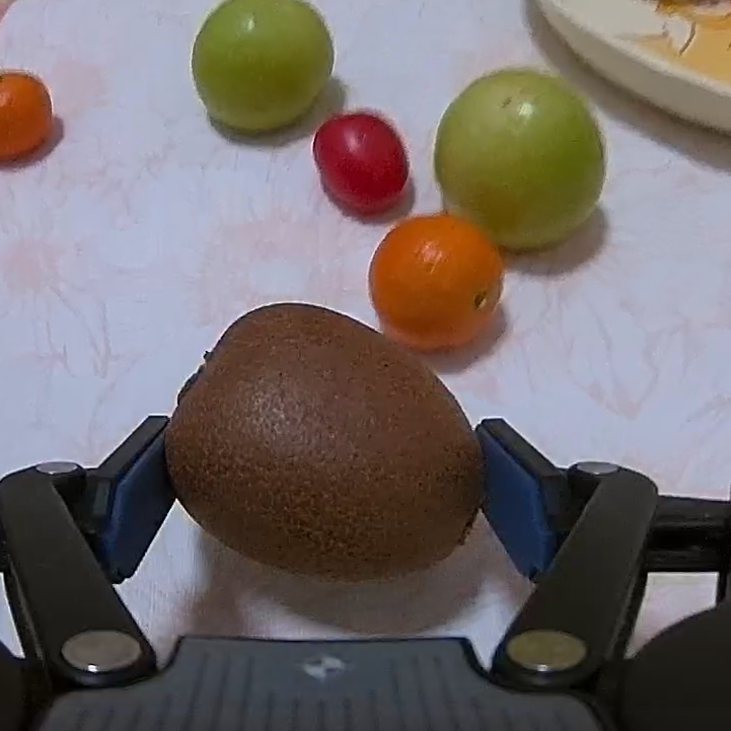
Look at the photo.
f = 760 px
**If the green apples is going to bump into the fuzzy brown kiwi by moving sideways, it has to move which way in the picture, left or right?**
left

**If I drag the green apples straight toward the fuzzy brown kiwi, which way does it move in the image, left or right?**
left

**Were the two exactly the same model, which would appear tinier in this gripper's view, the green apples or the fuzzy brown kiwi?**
the green apples

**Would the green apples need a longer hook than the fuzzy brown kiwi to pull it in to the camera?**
yes

